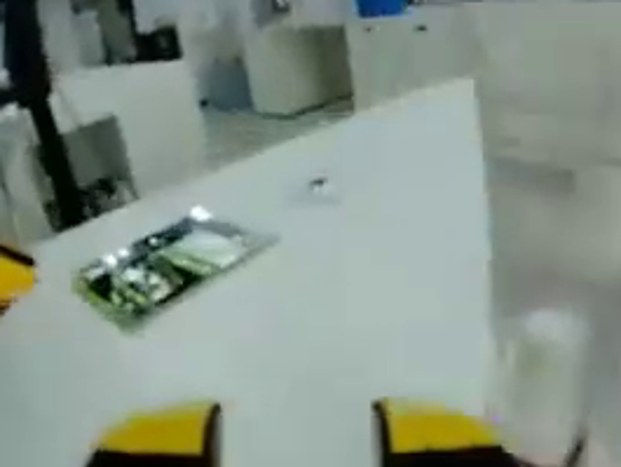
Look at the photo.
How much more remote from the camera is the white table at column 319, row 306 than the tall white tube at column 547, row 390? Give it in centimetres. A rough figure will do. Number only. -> 22
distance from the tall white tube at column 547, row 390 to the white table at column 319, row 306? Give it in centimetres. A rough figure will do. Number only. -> 23
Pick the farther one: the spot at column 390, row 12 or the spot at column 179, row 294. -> spot at column 390, row 12
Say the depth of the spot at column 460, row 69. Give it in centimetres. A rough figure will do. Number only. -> 254
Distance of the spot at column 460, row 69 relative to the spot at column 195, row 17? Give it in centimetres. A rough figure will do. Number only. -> 284
